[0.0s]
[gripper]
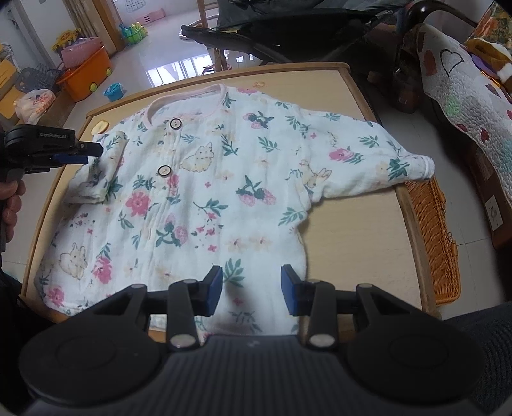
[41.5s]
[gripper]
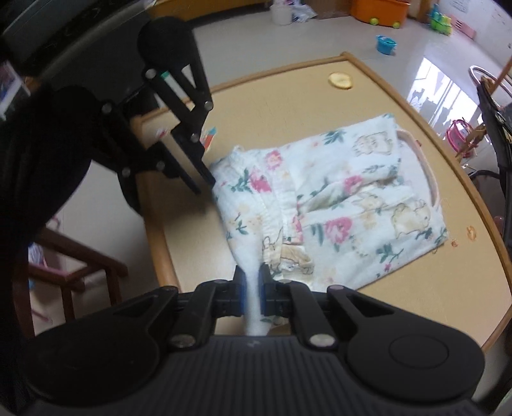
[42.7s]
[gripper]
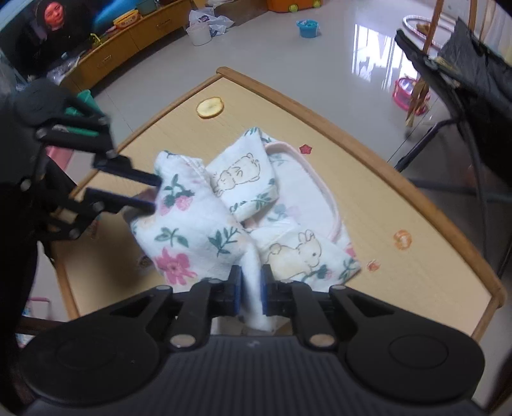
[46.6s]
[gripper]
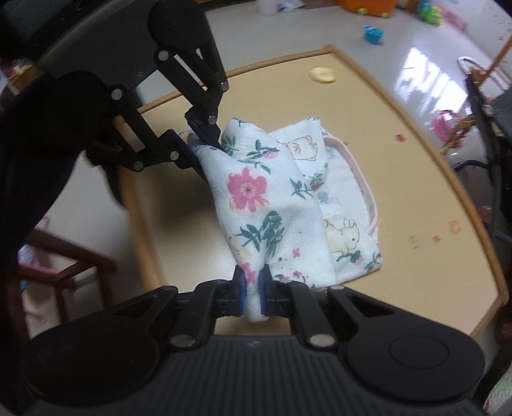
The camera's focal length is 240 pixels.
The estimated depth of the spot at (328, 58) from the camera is 318 mm.
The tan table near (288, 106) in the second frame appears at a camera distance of 287 mm.
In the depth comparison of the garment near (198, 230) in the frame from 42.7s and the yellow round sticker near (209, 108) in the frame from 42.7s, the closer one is the garment.
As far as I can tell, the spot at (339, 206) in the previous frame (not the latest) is 213 mm from the camera.
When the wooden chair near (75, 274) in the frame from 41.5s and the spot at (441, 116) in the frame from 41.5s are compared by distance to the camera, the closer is the wooden chair near (75, 274) in the frame from 41.5s.
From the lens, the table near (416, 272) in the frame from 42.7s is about 172 mm away.
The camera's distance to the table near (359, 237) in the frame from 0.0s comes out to 192 mm.
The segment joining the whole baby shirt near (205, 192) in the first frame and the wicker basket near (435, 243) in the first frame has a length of 586 mm.
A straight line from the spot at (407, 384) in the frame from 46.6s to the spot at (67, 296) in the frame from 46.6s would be 936 mm long.
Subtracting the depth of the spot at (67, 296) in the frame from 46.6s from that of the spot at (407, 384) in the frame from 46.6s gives -586 mm.
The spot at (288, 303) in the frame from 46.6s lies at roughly 92 mm from the camera.
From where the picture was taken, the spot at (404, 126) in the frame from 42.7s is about 779 mm away.
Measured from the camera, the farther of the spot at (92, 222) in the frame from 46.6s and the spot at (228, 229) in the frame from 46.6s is the spot at (92, 222) in the frame from 46.6s.
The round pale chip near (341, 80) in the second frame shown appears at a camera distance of 298 mm.
